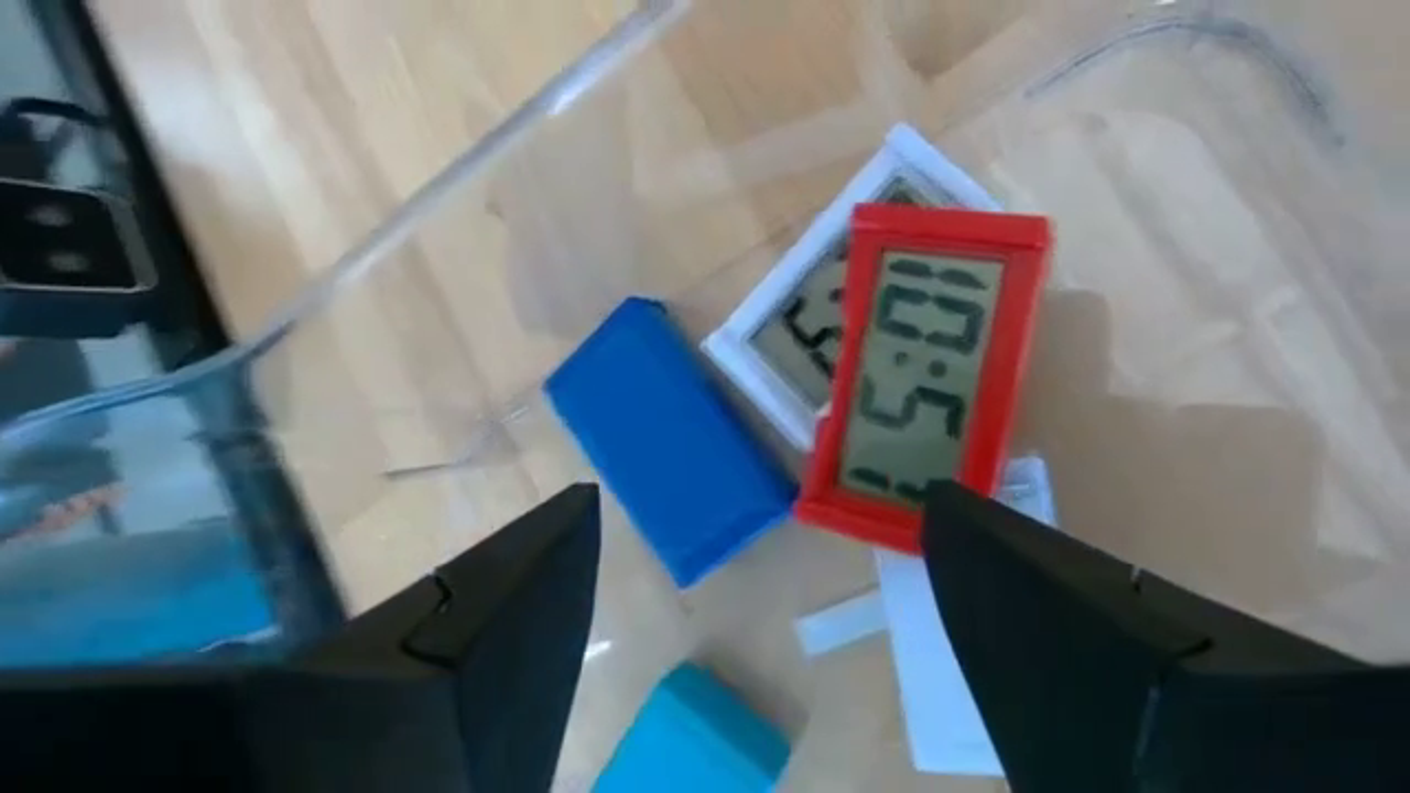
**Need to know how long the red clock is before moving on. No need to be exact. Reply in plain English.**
Based on the photo, the length of the red clock is estimated at 62 millimeters.

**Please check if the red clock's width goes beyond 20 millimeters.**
yes

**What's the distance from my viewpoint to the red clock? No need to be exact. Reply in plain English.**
The distance from the camera to the red clock is 127 millimeters.

